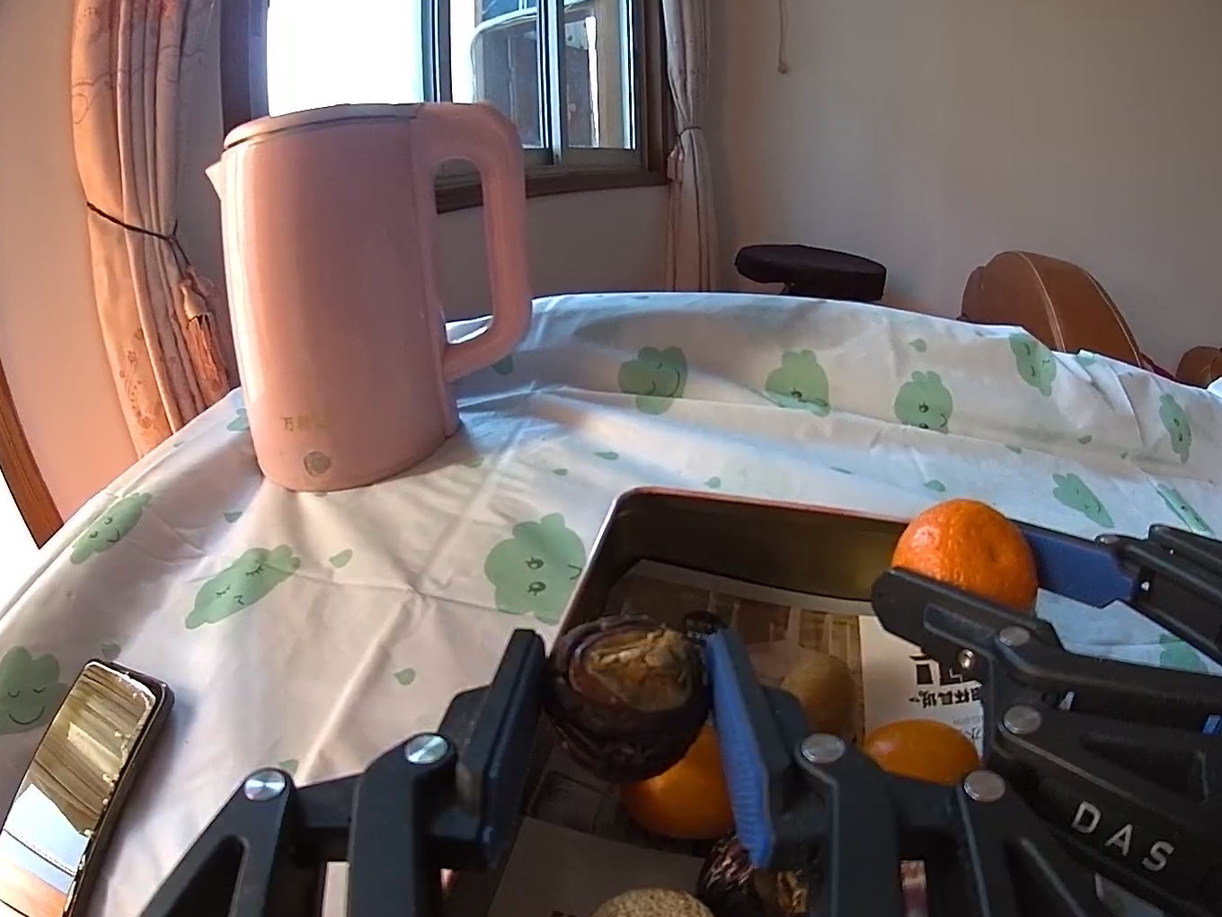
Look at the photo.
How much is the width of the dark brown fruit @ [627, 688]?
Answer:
About 1.3 inches.
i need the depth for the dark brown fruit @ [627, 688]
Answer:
About 4.1 inches.
